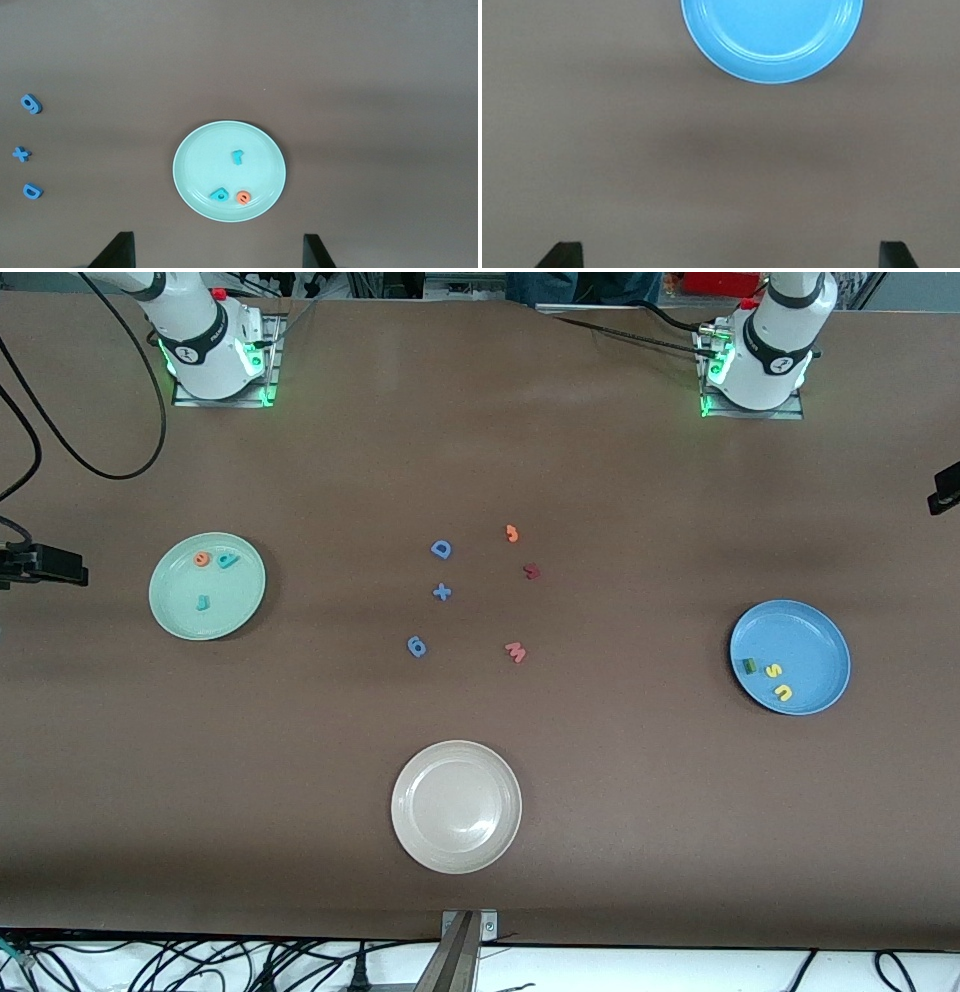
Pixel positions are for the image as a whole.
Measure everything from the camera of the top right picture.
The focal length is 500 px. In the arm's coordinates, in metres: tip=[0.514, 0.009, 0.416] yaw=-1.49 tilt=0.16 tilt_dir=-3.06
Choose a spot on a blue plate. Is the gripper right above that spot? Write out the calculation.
Blue plate: pixel (749, 21)
Going straight down, the gripper lands at: (755, 26)
Error right in the image ≈ -0.007 m
Error up in the image ≈ 0.006 m
Image right, in the arm's axes = (cos(yaw), sin(yaw)) = (cos(-1.49), sin(-1.49)) = (0.081, -0.997)
Image up, in the arm's axes = (-sin(yaw), cos(yaw)) = (0.997, 0.081)
Move = error right × image right + error up × image up = -0.007 × (0.081, -0.997) + 0.006 × (0.997, 0.081) = (0.005, 0.007) m
New position = tip + move = (0.514, 0.009) + (0.005, 0.007) = (0.519, 0.016) m
Distance to move = √(0.005² + 0.007²) = 0.009 m
Lined up (within 0.02 m)? 0.009 < 0.02, so yes
